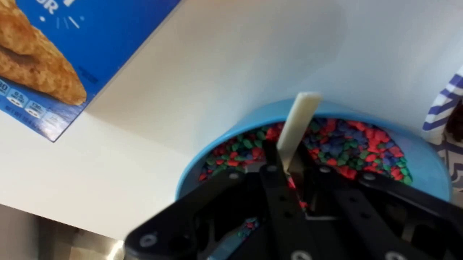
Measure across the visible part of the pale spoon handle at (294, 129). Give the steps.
True span: about 1.2 cm
Edges: (284, 125), (304, 134)
Apparent span = sqrt((304 - 284)^2 + (134 - 125)^2) = 22 px
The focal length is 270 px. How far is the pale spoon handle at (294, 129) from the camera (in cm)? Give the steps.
Distance = focal length * true span / apparent span = 270 * 1.2 / 22 = 14.7 cm
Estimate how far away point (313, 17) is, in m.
0.163
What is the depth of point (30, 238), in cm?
89.2
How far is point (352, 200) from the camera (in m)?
0.097
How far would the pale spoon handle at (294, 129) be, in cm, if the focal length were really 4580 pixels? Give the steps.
Distance = focal length * true span / apparent span = 4580 * 1.2 / 22 = 249.8 cm
